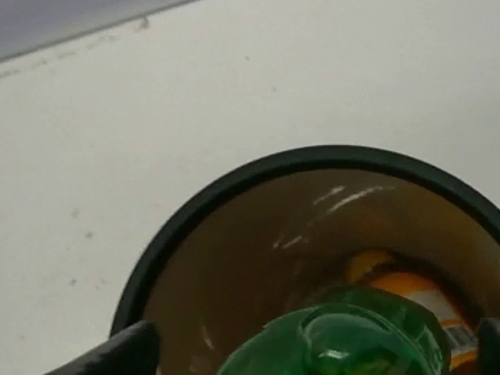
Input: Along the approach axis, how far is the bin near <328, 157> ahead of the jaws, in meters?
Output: Looks like 0.10 meters.
